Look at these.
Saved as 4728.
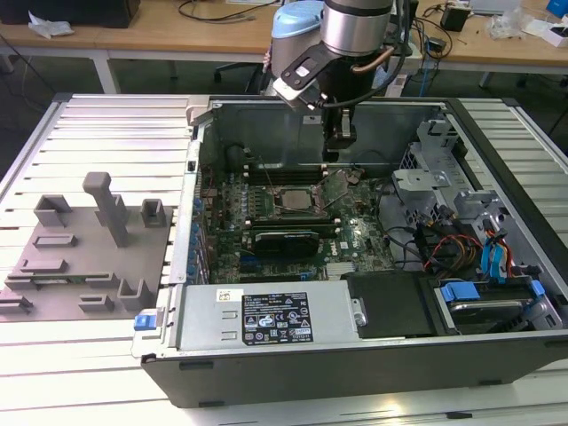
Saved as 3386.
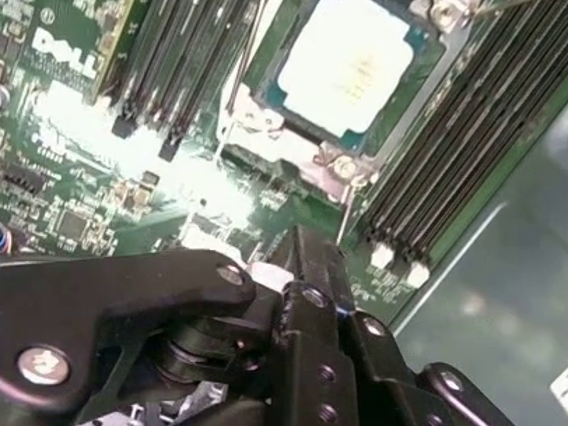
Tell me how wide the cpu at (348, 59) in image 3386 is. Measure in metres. The cpu at (348, 59) in image 3386 has a width of 0.04 m.
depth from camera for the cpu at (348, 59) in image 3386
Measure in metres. Looking through the camera, the cpu at (348, 59) in image 3386 is about 0.22 m away.
